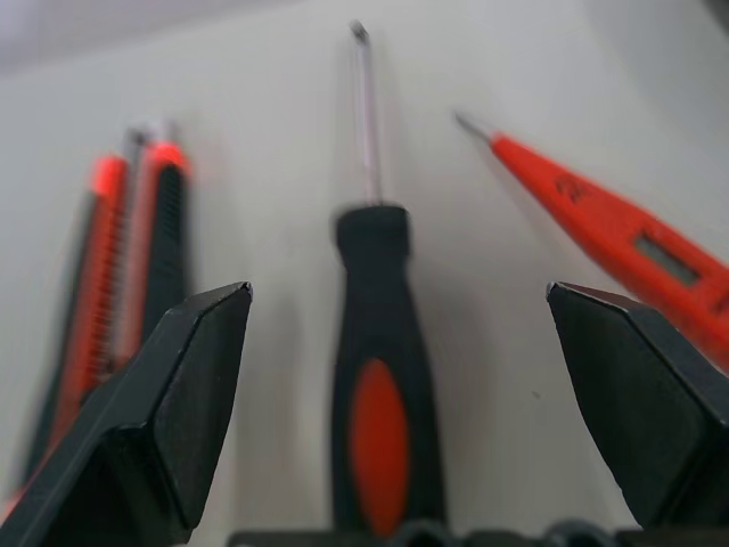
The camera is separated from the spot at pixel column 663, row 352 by 6.6 centimeters.
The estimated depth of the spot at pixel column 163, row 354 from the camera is 6.6 centimeters.
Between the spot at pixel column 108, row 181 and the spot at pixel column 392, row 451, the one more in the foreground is the spot at pixel column 392, row 451.
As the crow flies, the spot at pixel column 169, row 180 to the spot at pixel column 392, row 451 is 12.3 centimeters.
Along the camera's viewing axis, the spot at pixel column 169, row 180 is 16.0 centimeters out.
